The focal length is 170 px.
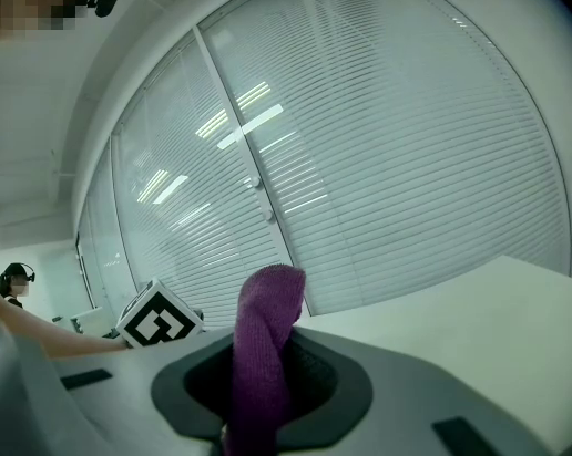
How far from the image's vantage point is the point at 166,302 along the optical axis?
128mm

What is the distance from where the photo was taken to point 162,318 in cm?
11.9

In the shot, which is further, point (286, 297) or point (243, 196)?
point (243, 196)

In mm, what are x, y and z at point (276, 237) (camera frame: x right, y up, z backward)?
(-27, -27, -481)

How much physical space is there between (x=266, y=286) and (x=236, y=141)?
0.556m

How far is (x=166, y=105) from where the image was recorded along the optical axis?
2.163ft

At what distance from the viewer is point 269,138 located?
504 millimetres

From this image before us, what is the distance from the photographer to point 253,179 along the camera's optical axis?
19.22 inches

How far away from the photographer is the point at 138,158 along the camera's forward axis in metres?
0.752

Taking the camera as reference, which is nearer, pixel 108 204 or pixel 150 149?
pixel 150 149

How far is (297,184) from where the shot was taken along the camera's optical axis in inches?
19.16

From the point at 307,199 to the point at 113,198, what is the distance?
1415 millimetres

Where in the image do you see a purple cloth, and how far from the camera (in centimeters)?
(265, 364), 6.1 centimeters

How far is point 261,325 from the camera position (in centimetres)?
7.4

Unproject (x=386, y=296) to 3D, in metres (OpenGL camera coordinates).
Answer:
(0.286, -0.185, -0.421)

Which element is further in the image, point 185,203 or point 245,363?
point 185,203

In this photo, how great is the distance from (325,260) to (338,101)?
1.535ft

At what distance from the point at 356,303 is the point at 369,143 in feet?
1.465
